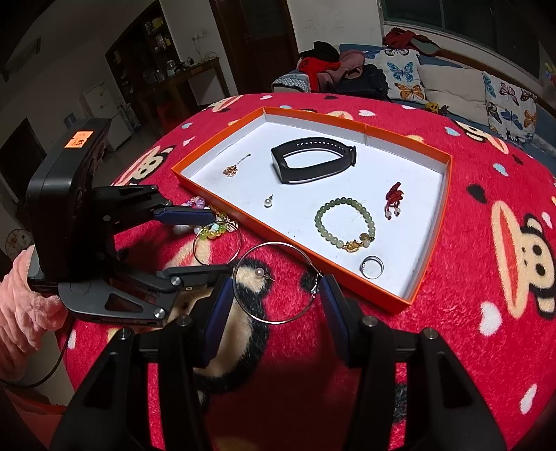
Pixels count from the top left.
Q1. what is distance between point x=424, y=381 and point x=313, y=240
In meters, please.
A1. About 0.142 m

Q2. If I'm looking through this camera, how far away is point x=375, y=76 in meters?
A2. About 1.027 m

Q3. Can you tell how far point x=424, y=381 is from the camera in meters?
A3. About 0.043 m

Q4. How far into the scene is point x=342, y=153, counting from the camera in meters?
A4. About 0.239 m

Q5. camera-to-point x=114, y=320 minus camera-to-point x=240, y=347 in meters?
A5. About -0.038 m

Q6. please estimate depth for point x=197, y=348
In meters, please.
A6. About 0.066 m

